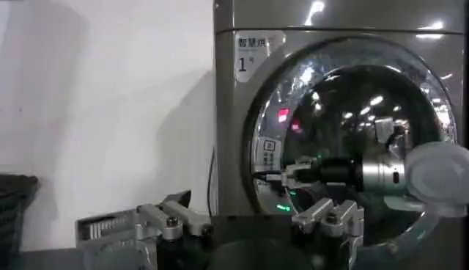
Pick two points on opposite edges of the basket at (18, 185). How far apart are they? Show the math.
Actual span ≈ 36.8 cm
Edges: (19, 175), (19, 251)
Span in pixels = 251 − 175 = 76 px
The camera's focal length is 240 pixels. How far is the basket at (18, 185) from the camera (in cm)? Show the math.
Distance from the camera = focal length × actual span / span in pixels = 240 × 36.8 / 76 = 116.2 cm
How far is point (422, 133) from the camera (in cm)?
56.7
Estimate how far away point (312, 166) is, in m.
0.43
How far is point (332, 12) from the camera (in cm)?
57.8
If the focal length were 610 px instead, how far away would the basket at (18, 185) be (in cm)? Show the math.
Distance from the camera = focal length × actual span / span in pixels = 610 × 36.8 / 76 = 295.4 cm
